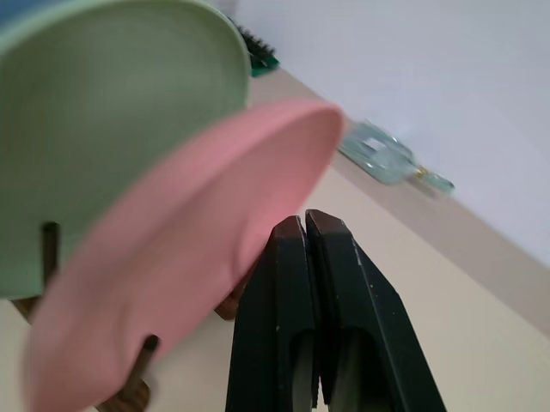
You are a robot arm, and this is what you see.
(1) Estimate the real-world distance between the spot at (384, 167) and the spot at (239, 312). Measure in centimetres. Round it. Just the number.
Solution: 52
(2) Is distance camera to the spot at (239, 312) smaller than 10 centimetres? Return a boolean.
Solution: True
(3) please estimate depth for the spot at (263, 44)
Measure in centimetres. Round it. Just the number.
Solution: 68
